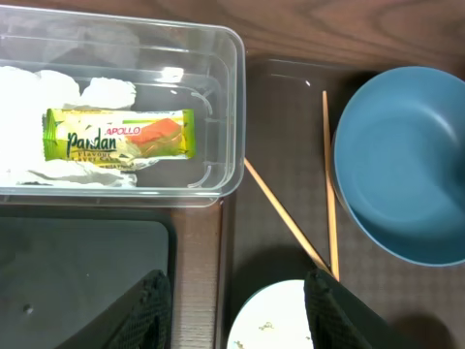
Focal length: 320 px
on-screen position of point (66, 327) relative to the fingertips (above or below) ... Below
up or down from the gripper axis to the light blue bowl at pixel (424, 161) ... Down
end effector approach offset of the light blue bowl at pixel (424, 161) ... 26 centimeters
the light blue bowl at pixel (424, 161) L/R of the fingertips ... Right
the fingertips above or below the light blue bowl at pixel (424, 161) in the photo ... Below
